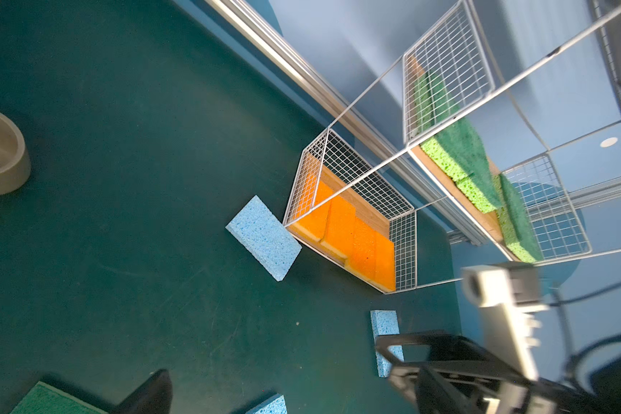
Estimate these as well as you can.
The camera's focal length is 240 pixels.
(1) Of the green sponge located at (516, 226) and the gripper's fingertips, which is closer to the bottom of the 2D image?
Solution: The gripper's fingertips.
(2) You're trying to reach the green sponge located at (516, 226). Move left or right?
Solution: Right.
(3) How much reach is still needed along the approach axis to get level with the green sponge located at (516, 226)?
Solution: Roughly 22.9 centimeters.
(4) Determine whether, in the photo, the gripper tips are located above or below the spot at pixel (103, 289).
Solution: Below.
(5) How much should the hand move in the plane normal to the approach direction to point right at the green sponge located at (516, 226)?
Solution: Right by 29.6 centimeters and down by 5.3 centimeters.
